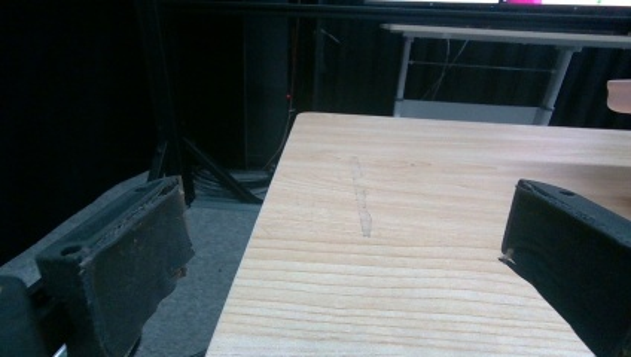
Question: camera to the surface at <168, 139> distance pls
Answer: 37.1 inches.

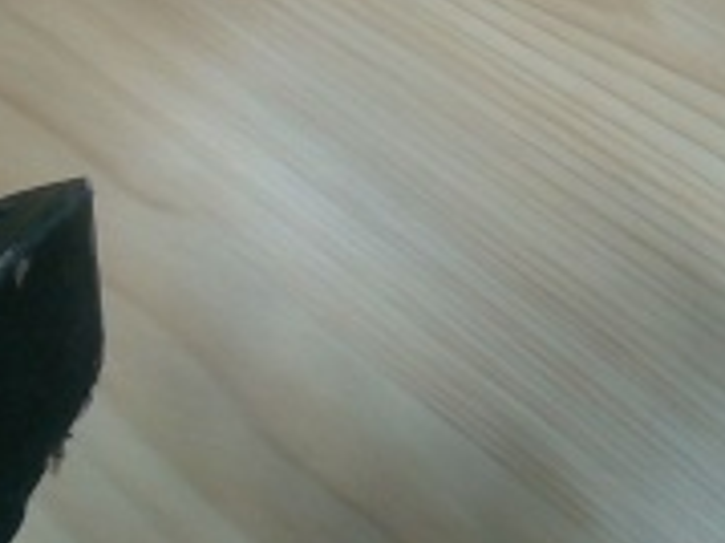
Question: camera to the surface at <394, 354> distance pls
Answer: 5.6 inches.

